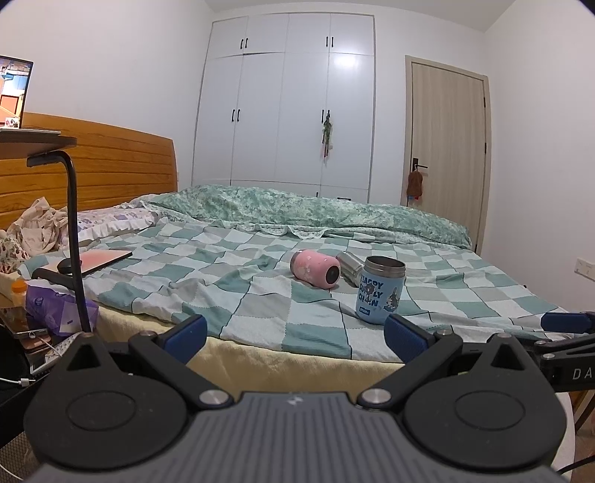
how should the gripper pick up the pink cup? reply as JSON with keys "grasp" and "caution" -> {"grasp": "close the jaws across its round body, near the middle", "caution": "it's lying on its side and could roll, so approach slowly and squeeze gently"}
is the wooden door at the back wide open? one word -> No
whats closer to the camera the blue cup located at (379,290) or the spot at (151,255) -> the blue cup located at (379,290)
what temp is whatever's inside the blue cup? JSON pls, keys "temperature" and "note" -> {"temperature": null, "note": "can't tell from a photo, and the contents aren't visible"}
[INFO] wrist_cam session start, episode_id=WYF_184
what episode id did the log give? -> WYF_184
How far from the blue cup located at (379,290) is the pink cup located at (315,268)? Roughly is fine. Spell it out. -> twenty-one centimetres
